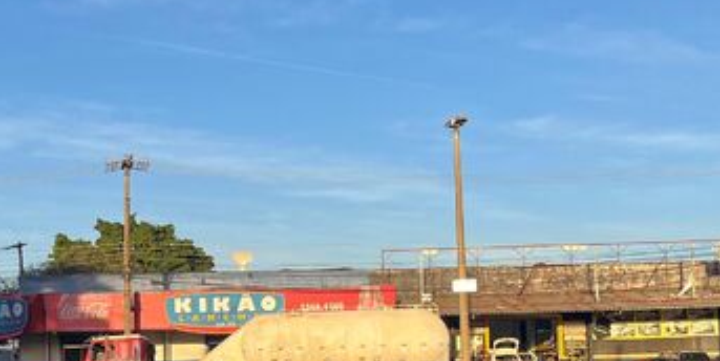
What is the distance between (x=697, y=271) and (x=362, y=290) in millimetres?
14395

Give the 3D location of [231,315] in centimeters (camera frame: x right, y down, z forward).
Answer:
(-561, 594, 5716)

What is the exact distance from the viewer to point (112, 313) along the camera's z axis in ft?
188

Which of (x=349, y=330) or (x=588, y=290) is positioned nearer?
(x=349, y=330)

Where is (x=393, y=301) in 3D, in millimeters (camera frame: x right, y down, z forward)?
(1480, 5492, 60123)

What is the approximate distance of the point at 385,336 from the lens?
145 feet

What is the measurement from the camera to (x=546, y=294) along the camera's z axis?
58.4 metres

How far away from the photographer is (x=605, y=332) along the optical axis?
58437 millimetres

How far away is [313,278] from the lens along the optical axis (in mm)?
64550

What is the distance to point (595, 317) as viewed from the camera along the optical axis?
58.3 meters

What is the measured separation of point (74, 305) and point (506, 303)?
19.0 meters

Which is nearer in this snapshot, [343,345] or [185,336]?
[343,345]

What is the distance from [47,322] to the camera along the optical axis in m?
57.0

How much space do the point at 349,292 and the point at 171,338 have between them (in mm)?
8514

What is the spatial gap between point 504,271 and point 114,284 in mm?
19004

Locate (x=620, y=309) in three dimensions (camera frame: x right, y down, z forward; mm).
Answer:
(10795, 5416, 56551)

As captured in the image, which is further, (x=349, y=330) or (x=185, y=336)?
(x=185, y=336)

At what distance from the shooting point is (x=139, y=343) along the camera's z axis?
4357 cm

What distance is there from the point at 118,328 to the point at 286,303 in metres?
7.51

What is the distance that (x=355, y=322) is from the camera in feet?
146

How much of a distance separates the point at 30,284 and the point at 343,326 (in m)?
24.5
